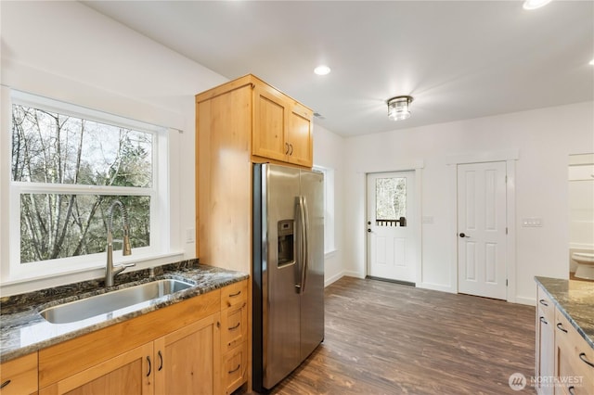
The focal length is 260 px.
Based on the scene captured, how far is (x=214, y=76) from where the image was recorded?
2514 mm

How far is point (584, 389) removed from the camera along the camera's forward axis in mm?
1114

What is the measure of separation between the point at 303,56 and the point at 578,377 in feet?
8.57

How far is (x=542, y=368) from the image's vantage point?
1.75m

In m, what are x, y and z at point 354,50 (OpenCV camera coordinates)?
(0.48, -1.23, 2.15)

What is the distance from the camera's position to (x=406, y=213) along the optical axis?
4.54 meters

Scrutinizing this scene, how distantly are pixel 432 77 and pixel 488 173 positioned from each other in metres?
2.12

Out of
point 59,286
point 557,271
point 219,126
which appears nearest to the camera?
point 59,286

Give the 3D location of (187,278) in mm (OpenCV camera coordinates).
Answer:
(-800, 591, 1869)

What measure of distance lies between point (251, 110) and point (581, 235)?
6.84 metres

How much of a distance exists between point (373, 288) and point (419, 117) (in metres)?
2.80

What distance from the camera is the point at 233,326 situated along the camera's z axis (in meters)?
1.86

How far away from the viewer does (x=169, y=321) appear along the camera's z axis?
147cm

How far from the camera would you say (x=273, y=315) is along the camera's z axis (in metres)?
1.96

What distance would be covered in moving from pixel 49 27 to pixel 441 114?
13.8 feet

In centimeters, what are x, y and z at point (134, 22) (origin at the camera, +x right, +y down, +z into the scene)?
(-115, -124, 182)

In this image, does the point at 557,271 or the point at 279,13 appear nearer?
the point at 279,13

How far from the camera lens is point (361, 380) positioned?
2072 mm

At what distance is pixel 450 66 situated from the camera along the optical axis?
2391 millimetres

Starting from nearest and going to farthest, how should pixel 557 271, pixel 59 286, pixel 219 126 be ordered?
1. pixel 59 286
2. pixel 219 126
3. pixel 557 271

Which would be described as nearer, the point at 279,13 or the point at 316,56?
the point at 279,13

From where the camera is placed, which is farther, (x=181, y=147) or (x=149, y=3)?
(x=181, y=147)

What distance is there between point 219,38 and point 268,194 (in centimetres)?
127
